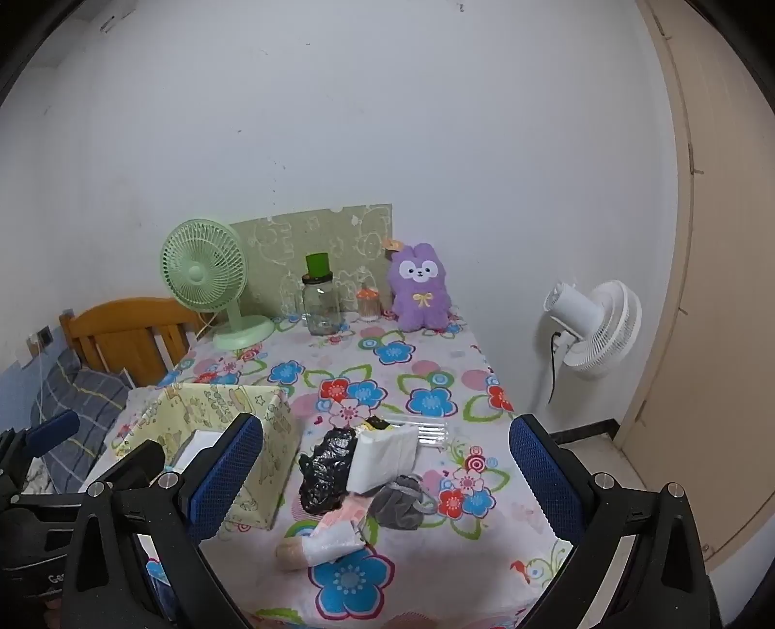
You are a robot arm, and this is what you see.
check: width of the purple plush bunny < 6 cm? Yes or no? No.
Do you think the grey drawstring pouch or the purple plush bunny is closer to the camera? The grey drawstring pouch.
